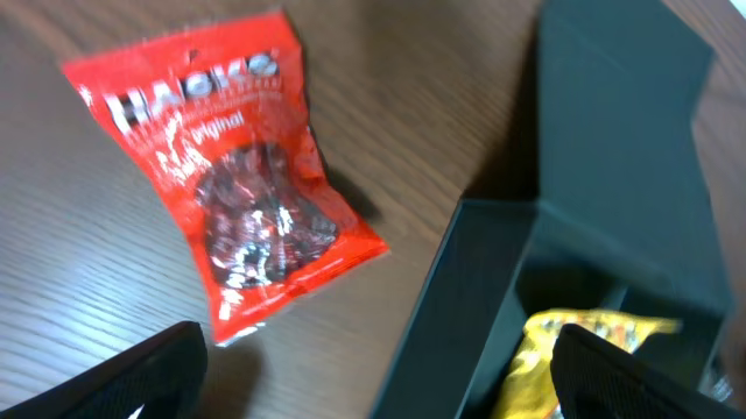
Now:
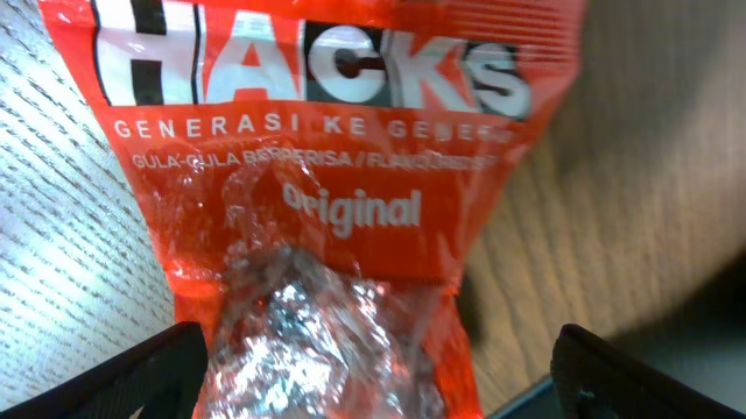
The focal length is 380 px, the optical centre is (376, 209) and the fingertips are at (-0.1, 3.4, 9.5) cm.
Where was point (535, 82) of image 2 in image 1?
[280, 59]
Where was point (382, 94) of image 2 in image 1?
[210, 89]
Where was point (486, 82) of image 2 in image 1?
[256, 67]
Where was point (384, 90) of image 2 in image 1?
[210, 87]
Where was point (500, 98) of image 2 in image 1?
[263, 70]
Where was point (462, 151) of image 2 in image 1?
[251, 92]
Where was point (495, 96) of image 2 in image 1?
[261, 70]
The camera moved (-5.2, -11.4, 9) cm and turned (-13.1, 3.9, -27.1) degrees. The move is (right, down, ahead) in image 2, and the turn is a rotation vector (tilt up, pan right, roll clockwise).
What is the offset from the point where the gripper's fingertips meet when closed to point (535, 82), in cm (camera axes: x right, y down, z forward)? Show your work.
Match in image 1: (280, 59)
Lens distortion: small
Without the rotation = (280, 59) rotated by (13.1, -3.9, 27.1) degrees = (352, -94)
Shift in x = 352 - 535 = -183 px
Pixels from centre = 352 - 376 = -24 px
Depth = (focal length * move right - pixels from centre * move ahead) / shift = (380 * (-5.2) - (-24) * 9) / (-183) = (-1976 - (-216)) / (-183) = -1760 / (-183) = 9.6 cm
Right of the camera = (x - centre x) * depth / focal length = (535 - 376) * 9.6 / 380 = 4.0 cm
Down from the camera = (y - centre y) * depth / focal length = (82 - 209) * 9.6 / 380 = -3.2 cm
Offset = (right, down, depth) - fingertips = (4.0, -3.2, 9.6) - (-0.1, 3.4, 9.5) = (4.1, -6.6, 0.1) cm
Would closing now pinch that exact spot? no
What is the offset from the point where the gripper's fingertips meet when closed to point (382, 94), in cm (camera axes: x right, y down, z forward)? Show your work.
Match in image 1: (210, 89)
Lens distortion: small
Without the rotation = (210, 89) rotated by (13.1, -3.9, 27.1) degrees = (263, -102)
Shift in y = -102 - 94 = -196 px
Pixels from centre = -102 - 209 = -311 px
Depth = (focal length * move down - pixels from centre * move ahead) / shift = (380 * (-11.4) - (-311) * 9) / (-196) = (-4332 - (-2799)) / (-196) = -1533 / (-196) = 7.8 cm
Right of the camera = (x - centre x) * depth / focal length = (382 - 376) * 7.8 / 380 = 0.1 cm
Down from the camera = (y - centre y) * depth / focal length = (94 - 209) * 7.8 / 380 = -2.4 cm
Offset = (right, down, depth) - fingertips = (0.1, -2.4, 7.8) - (-0.1, 3.4, 9.5) = (0.2, -5.8, -1.7) cm
Would closing now pinch that exact spot? no
